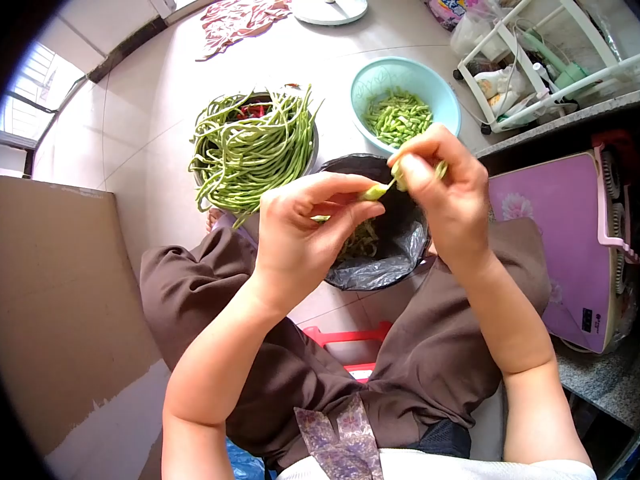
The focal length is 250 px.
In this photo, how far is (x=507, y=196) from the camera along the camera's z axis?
497mm

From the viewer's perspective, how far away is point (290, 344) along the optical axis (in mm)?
451

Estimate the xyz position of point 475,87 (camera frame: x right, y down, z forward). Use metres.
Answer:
(0.535, -0.562, 0.626)

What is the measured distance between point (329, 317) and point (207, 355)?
1.916 feet

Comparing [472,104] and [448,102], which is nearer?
[448,102]

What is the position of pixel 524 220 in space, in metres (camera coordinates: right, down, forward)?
(0.347, -0.037, 0.313)

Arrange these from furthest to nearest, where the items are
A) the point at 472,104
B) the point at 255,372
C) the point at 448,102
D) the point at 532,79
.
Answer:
the point at 472,104
the point at 448,102
the point at 532,79
the point at 255,372

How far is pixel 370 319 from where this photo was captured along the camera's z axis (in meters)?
0.72

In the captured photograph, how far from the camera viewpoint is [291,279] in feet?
0.56

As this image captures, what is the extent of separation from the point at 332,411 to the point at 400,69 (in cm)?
90.1

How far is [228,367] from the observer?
0.19 metres

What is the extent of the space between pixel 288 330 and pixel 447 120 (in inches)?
29.28

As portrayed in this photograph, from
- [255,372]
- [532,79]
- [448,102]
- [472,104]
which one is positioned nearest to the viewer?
[255,372]

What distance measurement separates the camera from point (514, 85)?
49.7cm

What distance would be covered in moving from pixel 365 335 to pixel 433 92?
2.606 ft

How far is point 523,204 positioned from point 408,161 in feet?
1.72

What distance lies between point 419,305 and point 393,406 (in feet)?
0.67

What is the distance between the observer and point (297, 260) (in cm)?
16.7

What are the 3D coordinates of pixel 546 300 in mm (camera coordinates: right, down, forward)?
(333, 88, 240)

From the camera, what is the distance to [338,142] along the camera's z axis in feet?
2.30

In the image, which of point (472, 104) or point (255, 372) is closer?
point (255, 372)

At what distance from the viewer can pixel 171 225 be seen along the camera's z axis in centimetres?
74.2

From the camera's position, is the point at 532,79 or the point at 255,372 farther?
the point at 532,79
